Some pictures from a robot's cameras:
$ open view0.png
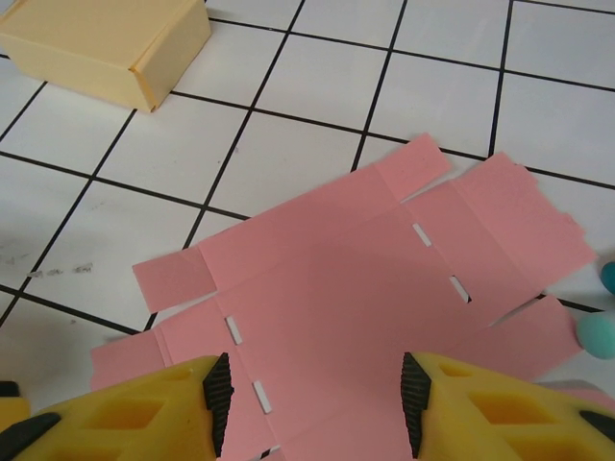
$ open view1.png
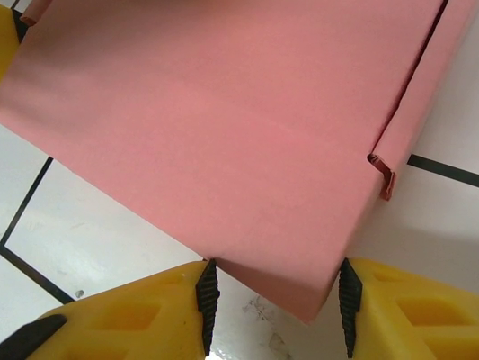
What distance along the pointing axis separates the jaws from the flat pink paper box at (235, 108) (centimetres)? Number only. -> 2.9
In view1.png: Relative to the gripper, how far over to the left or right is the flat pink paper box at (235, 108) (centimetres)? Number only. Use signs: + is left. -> +1.2
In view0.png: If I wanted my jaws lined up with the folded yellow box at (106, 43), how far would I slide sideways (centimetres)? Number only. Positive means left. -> +16.6
